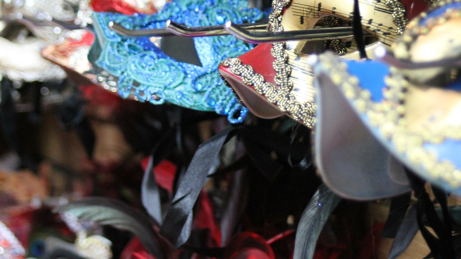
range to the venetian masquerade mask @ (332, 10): 0.345 m.
